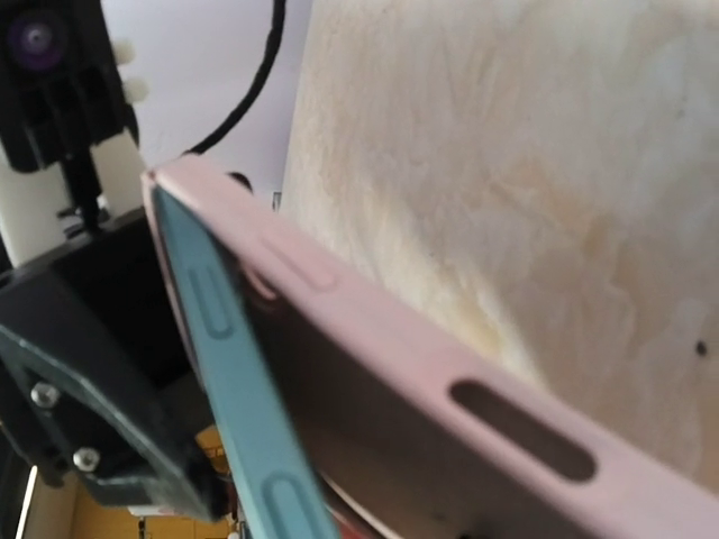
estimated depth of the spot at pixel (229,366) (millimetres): 71
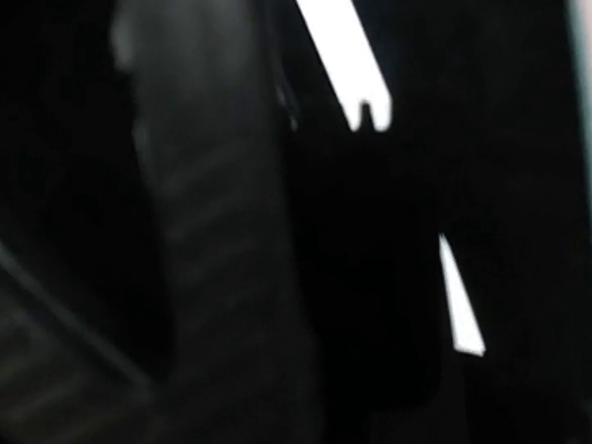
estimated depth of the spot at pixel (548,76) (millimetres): 71
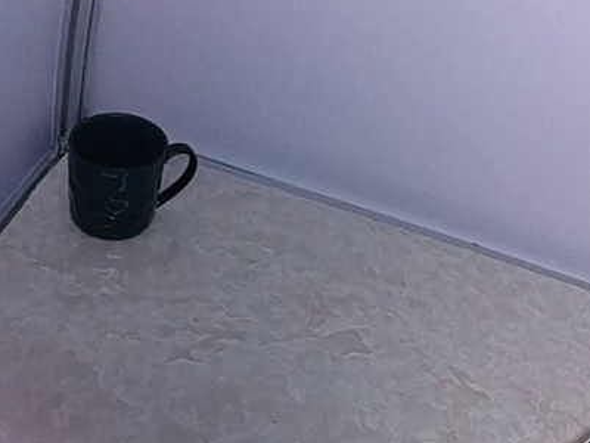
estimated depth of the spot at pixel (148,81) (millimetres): 567
